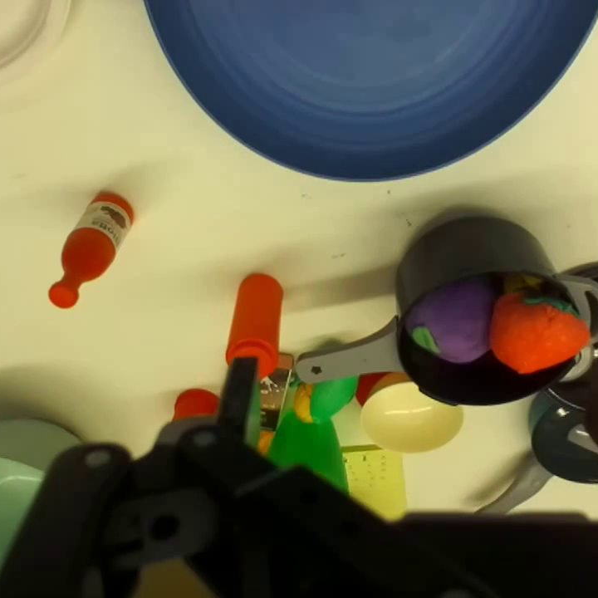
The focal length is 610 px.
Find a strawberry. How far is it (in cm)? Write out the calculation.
Pixel: (536, 333)
Edge pixels: (491, 323), (578, 353)
Span in pixels = √((578 - 491)² + (353 - 323)²) = 92 px
Actual span ≈ 5.3 cm
Distance from the camera = focal length · actual span / span in pixels = 610 · 5.3 / 92 = 35.1 cm
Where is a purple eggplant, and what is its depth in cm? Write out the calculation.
Pixel: (457, 319)
Edge pixels: (408, 312), (490, 322)
Span in pixels = √((490 - 408)² + (322 - 312)²) = 83 px
Actual span ≈ 5.2 cm
Distance from the camera = focal length · actual span / span in pixels = 610 · 5.2 / 83 = 38.2 cm
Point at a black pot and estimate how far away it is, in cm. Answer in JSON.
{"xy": [475, 242], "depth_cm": 38.6}
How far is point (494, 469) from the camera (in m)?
0.575
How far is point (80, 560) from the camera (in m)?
0.085
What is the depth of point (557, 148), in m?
0.402
